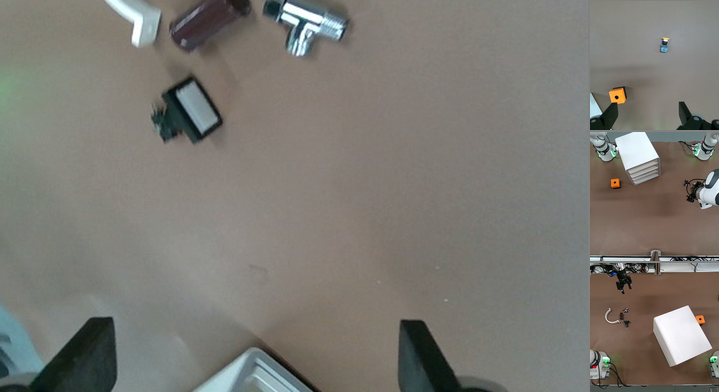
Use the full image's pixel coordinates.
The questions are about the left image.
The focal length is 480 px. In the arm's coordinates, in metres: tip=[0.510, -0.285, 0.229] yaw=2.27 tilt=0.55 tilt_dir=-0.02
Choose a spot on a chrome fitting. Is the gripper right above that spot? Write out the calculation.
Chrome fitting: at (306, 18)
Where the gripper would land: (389, 105)
Offset right in the image ≈ -0.059 m
Offset up in the image ≈ 0.063 m
Image right, in the arm's axes = (cos(yaw), sin(yaw)) = (cos(2.27), sin(2.27)) = (-0.644, 0.765)
Image up, in the arm's axes = (-sin(yaw), cos(yaw)) = (-0.765, -0.644)
Move = offset right × image right + offset up × image up = -0.059 × (-0.644, 0.765) + 0.063 × (-0.765, -0.644) = (-0.010, -0.086) m
Target = tip + move = (0.510, -0.285) + (-0.010, -0.086) = (0.500, -0.371) m
Distance to move = √((-0.010)² + (-0.086)²) = 0.087 m
Lined up (within 0.02 m)? 0.087 ≥ 0.02, so no
